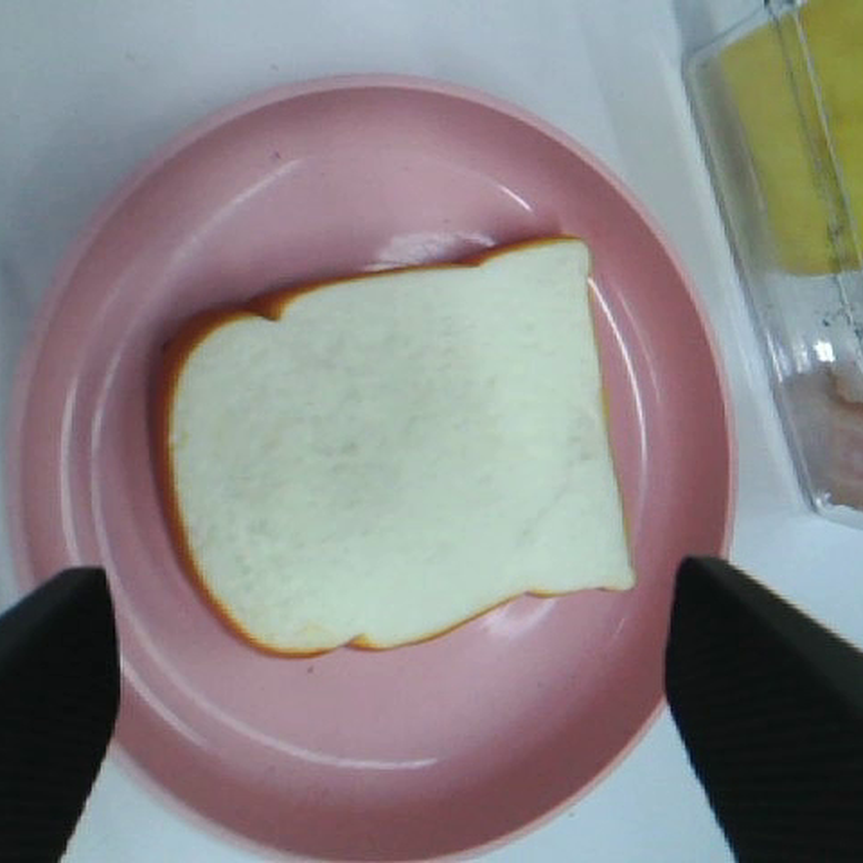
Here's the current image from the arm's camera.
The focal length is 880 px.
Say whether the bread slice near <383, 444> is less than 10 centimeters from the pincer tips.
no
